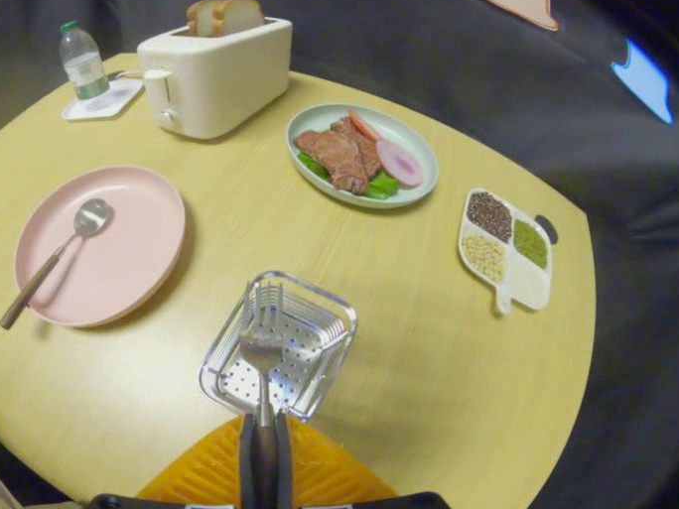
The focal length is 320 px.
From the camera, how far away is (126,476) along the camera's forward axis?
7.49 inches

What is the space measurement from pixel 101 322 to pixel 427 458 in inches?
14.59

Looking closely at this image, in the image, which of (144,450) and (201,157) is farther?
(201,157)

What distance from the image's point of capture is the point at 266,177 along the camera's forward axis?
39.3cm

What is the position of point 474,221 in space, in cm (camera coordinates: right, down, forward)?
(18.0, -5.3, 40.5)

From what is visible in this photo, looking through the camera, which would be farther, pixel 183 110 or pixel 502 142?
pixel 502 142

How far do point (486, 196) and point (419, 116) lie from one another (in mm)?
231

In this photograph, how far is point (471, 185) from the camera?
475 millimetres

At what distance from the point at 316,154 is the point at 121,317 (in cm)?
30.8

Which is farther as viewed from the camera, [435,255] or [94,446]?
[435,255]

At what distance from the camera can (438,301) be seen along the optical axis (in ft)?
1.180

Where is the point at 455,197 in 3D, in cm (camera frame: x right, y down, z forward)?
(17.1, -9.6, 44.9)

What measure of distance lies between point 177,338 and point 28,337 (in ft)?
0.632

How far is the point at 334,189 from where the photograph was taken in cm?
36.0

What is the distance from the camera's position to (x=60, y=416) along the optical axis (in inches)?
7.79

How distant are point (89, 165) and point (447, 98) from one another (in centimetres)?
67.8

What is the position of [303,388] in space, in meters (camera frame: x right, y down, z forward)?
(-0.029, 0.141, 0.275)

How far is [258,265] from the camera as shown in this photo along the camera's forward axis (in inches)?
13.05

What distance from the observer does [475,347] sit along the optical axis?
34.3cm

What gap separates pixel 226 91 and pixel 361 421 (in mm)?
456

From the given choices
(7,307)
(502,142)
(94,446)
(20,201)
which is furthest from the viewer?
(502,142)

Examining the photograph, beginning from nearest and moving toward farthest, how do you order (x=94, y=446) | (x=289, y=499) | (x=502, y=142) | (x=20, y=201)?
(x=289, y=499)
(x=94, y=446)
(x=20, y=201)
(x=502, y=142)

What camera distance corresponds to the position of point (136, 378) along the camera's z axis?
0.245 meters
